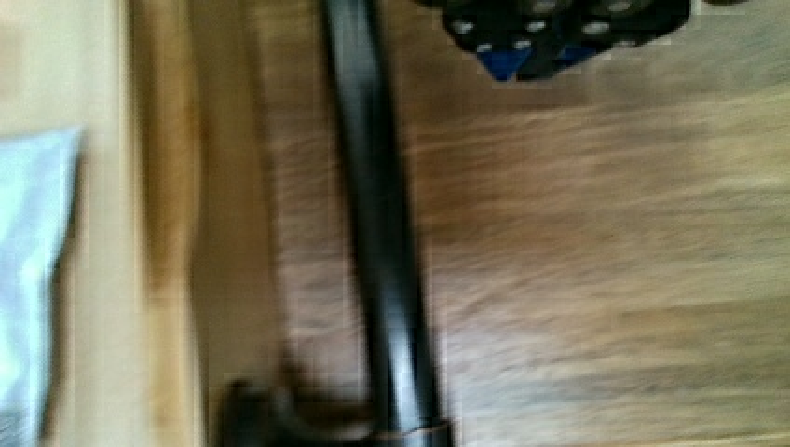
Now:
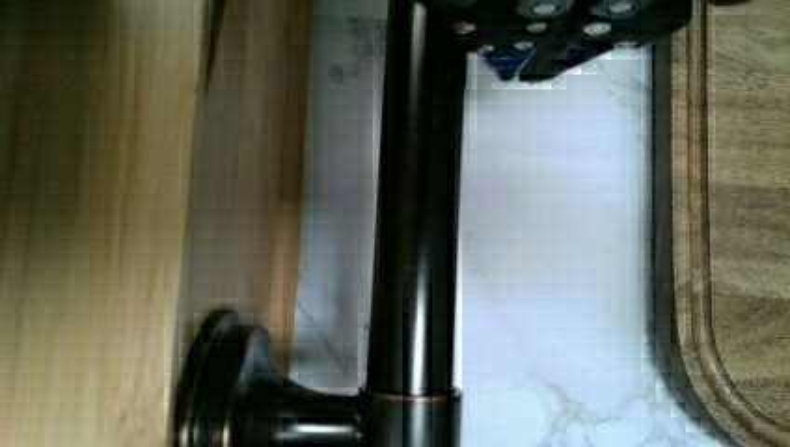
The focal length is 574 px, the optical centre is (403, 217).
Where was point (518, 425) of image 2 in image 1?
out of view
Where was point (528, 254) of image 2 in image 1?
hidden
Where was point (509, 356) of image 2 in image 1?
hidden
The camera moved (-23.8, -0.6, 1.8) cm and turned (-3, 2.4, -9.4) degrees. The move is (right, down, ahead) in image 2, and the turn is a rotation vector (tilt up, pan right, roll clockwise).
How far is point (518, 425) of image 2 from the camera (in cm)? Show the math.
Match in image 1: out of view, so can't triangulate
Depth by eye ~ 24.3 cm
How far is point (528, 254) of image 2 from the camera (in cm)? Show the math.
Match in image 1: hidden, so can't triangulate
Depth by eye ~ 25.3 cm
